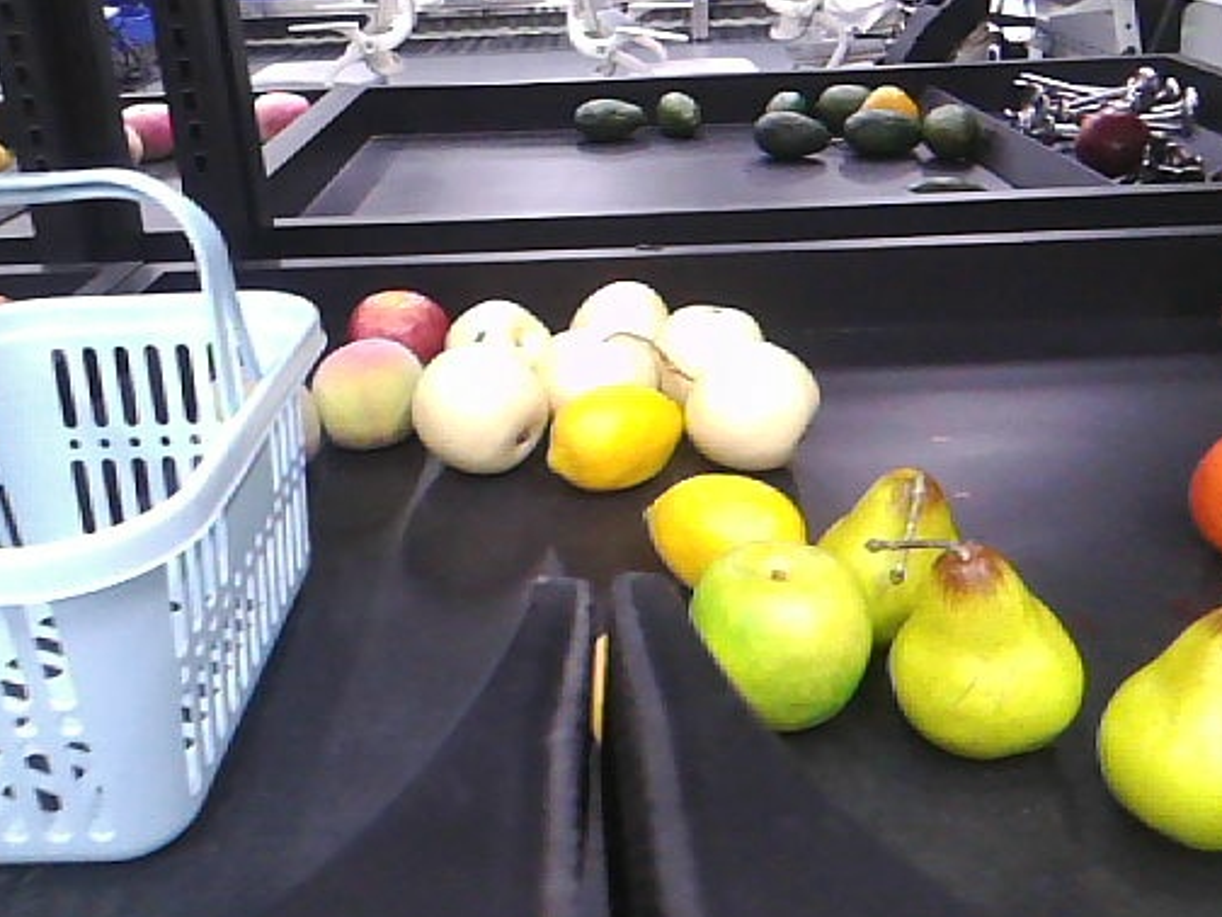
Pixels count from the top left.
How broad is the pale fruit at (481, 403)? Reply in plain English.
The width of the pale fruit at (481, 403) is 8.2 centimetres.
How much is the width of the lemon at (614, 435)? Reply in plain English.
For the lemon at (614, 435), the width is 7.8 centimetres.
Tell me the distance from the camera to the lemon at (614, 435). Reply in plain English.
Relative to the camera, the lemon at (614, 435) sits at a depth of 71.1 centimetres.
